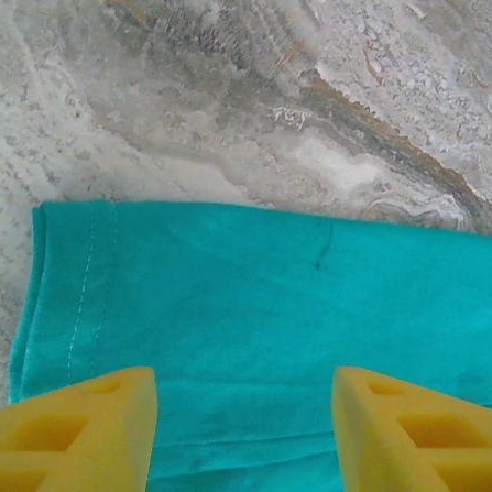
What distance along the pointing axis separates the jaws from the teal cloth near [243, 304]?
0.039 m
